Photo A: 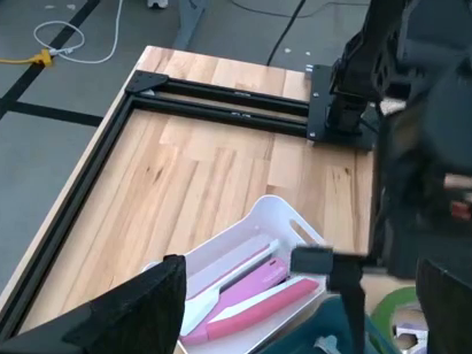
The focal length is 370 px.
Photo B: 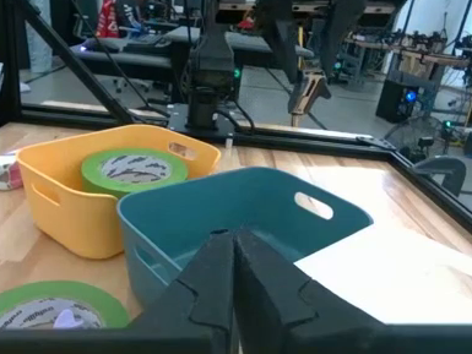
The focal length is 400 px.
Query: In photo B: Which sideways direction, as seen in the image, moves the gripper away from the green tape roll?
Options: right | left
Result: right
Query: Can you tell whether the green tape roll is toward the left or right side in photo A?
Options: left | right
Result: right
